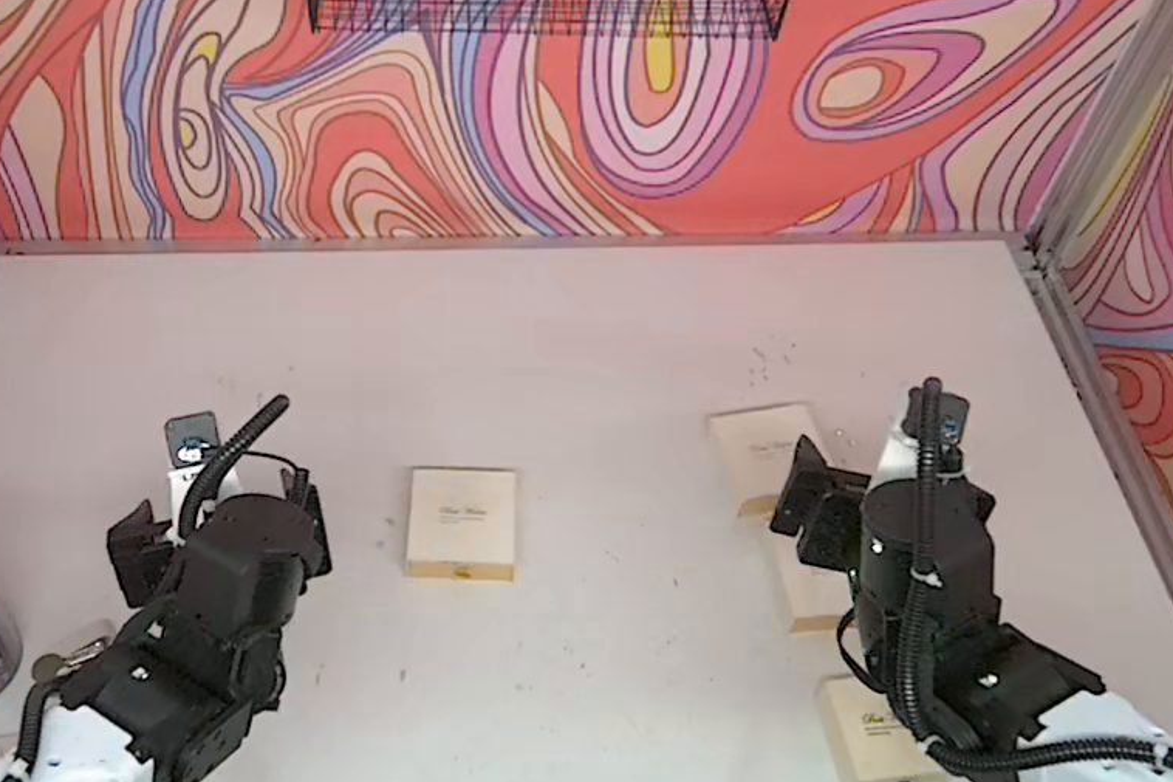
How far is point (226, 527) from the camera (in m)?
0.622
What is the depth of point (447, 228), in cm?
125.7
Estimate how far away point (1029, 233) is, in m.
1.262
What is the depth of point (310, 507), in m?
0.768
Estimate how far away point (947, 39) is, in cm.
108.3
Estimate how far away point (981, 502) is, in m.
0.761
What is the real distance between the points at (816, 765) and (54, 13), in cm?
92.1
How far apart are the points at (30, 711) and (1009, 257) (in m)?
1.081
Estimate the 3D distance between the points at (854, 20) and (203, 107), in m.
0.636
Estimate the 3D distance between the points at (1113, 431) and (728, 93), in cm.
50.4
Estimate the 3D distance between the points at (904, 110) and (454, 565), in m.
0.647
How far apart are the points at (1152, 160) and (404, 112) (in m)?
0.726
